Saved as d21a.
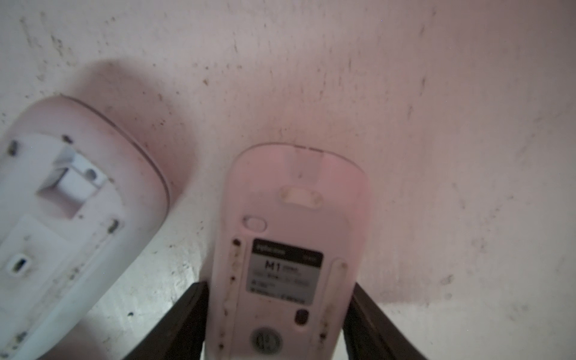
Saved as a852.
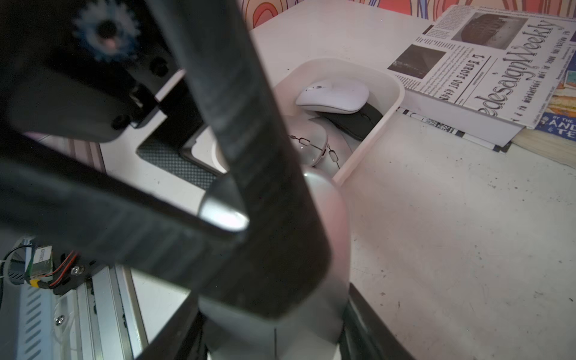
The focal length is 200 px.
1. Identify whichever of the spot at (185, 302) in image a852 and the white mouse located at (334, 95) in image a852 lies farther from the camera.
The white mouse located at (334, 95) in image a852 is deeper.
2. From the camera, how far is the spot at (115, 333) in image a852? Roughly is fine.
221 mm, roughly.
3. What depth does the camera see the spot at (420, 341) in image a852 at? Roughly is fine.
Its depth is about 179 mm.
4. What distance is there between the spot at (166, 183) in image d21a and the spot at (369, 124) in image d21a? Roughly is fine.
Approximately 89 mm.
